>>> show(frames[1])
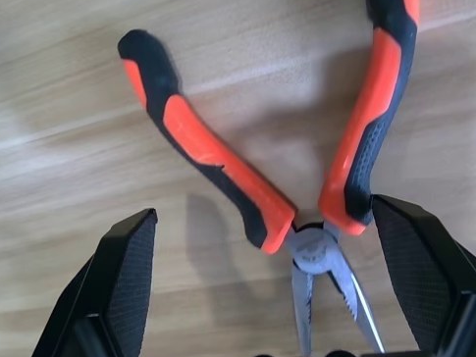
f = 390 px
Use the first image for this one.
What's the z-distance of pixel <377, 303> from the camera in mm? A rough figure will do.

~152 millimetres

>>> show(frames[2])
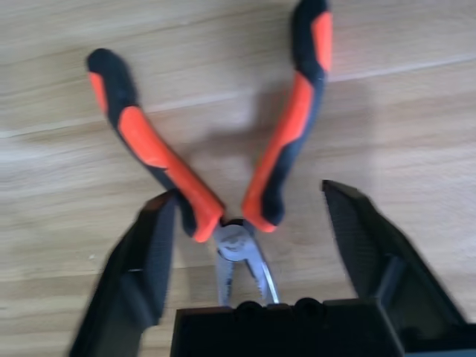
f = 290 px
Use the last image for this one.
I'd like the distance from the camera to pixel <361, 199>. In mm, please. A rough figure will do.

~101 millimetres

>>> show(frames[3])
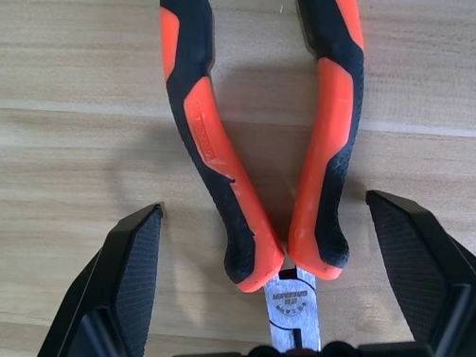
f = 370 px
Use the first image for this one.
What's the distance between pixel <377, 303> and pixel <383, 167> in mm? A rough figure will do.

~55 millimetres

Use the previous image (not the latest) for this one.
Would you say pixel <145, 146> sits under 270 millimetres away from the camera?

Yes

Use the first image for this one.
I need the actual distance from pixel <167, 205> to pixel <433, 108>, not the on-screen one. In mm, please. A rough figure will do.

~110 millimetres

